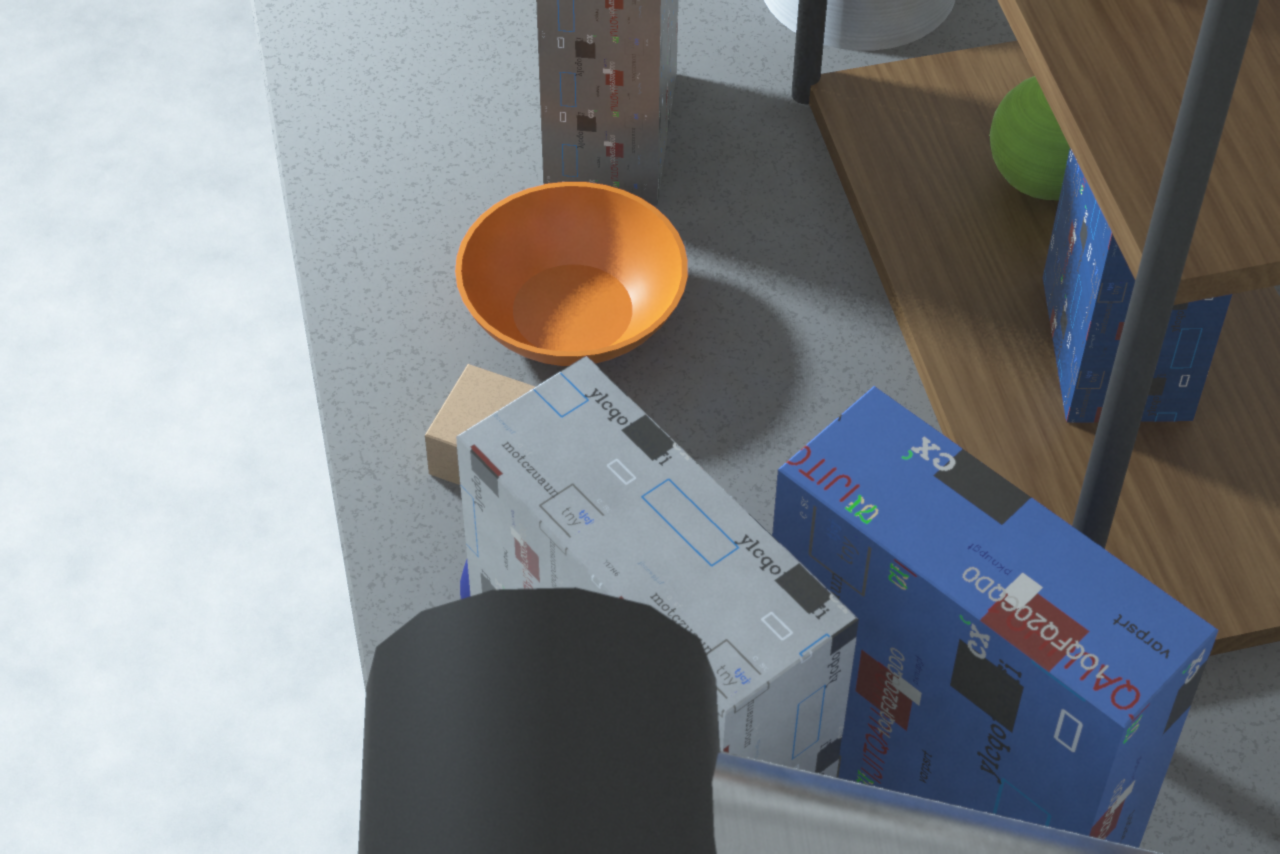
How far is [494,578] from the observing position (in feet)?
3.047

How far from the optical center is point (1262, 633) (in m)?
1.090

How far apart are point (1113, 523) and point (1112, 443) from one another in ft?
0.679

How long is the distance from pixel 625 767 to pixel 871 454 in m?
0.286

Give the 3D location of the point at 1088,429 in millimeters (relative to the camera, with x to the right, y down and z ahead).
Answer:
(219, 1, 1157)

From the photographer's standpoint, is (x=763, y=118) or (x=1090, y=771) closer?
(x=1090, y=771)

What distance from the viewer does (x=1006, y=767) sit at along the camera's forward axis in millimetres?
906

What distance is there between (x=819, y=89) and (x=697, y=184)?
9.0cm

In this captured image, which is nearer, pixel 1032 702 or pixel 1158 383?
pixel 1032 702

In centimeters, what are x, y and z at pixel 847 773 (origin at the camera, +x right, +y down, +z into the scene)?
(8.8, 14.7, 100.9)

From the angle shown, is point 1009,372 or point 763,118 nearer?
point 1009,372

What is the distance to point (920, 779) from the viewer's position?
3.162 ft

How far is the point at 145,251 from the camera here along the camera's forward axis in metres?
2.153

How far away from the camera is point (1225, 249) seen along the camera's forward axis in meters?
0.871

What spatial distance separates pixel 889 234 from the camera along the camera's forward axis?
123.5 cm

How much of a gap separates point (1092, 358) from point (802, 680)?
34.8 centimetres

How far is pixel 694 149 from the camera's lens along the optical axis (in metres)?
1.291
